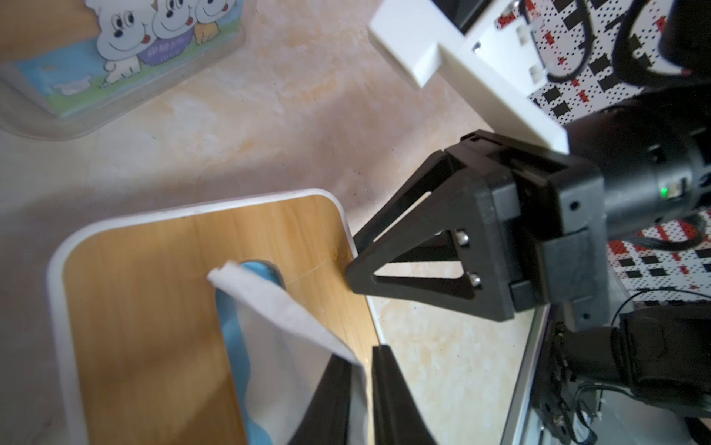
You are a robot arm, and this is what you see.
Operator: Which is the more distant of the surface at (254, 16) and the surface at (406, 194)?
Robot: The surface at (254, 16)
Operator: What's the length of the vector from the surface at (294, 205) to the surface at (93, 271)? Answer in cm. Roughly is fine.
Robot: 8 cm
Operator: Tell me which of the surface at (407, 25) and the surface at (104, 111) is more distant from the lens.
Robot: The surface at (104, 111)
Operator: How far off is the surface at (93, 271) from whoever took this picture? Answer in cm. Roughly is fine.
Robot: 9 cm
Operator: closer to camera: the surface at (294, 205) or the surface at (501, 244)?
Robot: The surface at (501, 244)
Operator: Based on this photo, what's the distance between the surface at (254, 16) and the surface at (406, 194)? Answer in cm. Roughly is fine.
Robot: 22 cm
